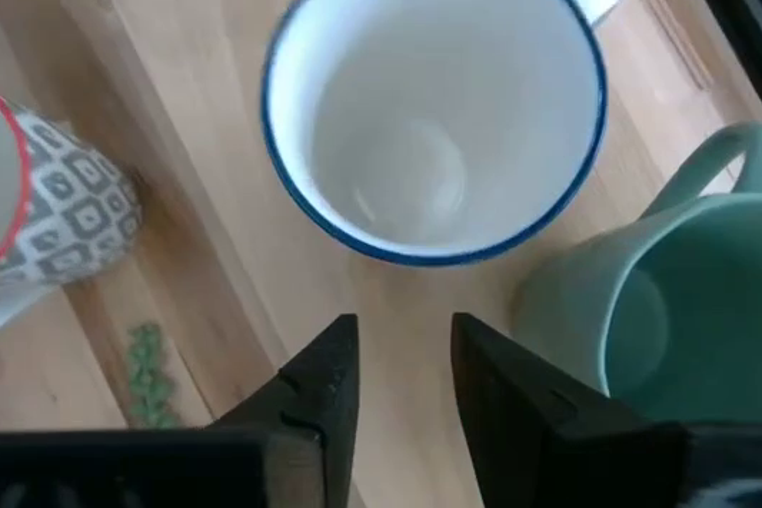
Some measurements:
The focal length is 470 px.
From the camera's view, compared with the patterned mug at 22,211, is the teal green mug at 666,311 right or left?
Right

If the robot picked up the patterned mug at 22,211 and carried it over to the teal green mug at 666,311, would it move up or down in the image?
Down

